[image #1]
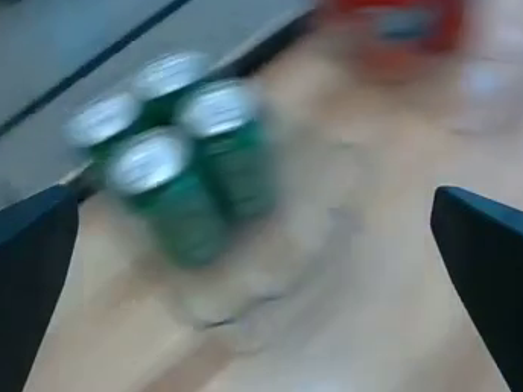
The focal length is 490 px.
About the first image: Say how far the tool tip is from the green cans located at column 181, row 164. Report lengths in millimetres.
255mm.

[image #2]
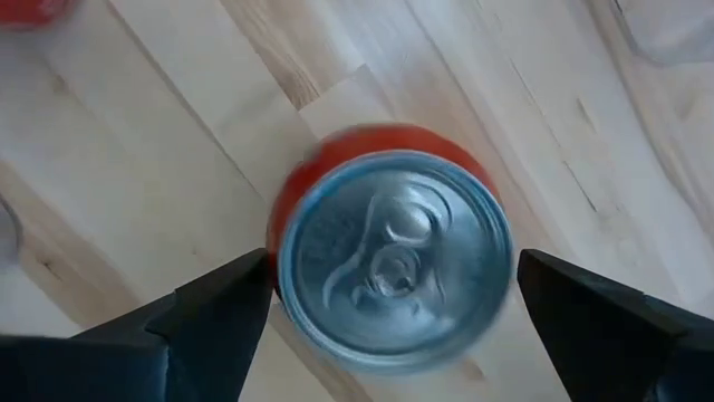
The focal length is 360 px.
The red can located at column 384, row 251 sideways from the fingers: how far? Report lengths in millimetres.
4mm left.

